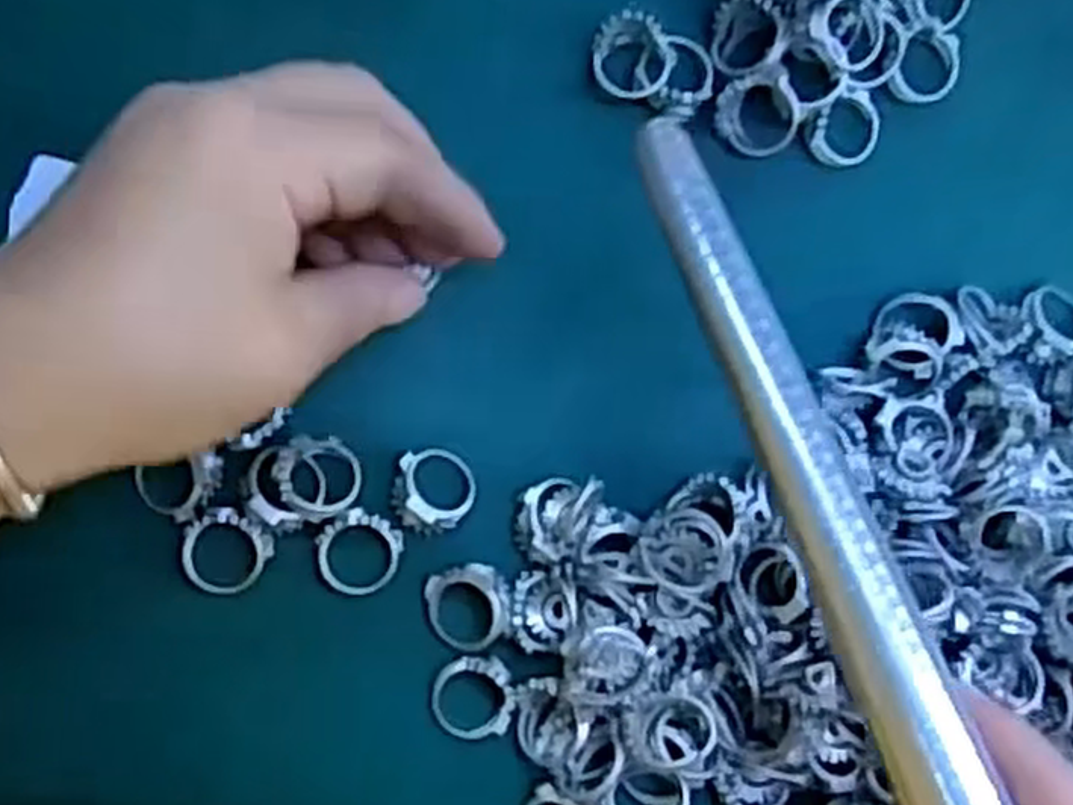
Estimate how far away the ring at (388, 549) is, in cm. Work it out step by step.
Edge pixels: (314, 548), (403, 548)
Real size ≈ 2.3 cm
Size in pixels = 403 - 314 = 89 px
Focal length ≈ 1180 px
Distance = focal length × real size / size in pixels = 1180 × 2.3 / 89 = 30.5 cm
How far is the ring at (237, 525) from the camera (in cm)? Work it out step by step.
Edge pixels: (179, 551), (274, 551)
Real size ≈ 2.5 cm
Size in pixels = 274 - 179 = 95 px
Distance = focal length × real size / size in pixels = 1180 × 2.5 / 95 = 31.1 cm
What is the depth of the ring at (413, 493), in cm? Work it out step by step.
Edge pixels: (434, 448), (434, 533)
Real size ≈ 2.2 cm
Size in pixels = 533 - 448 = 85 px
Distance = focal length × real size / size in pixels = 1180 × 2.2 / 85 = 30.5 cm
